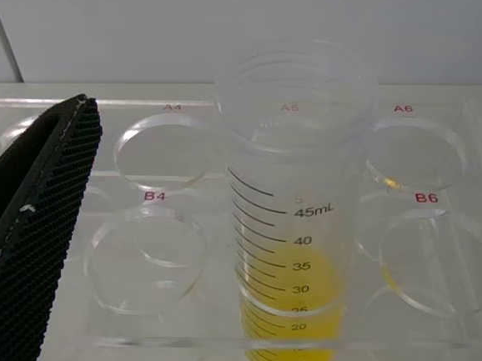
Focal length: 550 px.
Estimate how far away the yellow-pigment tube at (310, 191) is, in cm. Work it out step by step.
Real size ≈ 2.7 cm
Edge pixels: (227, 191), (358, 191)
Apparent size = 358 - 227 = 131 px
Distance = focal length * real size / apparent size = 550 * 2.7 / 131 = 11.3 cm
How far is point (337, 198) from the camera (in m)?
0.107
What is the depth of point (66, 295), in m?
0.193
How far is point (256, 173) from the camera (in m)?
0.102
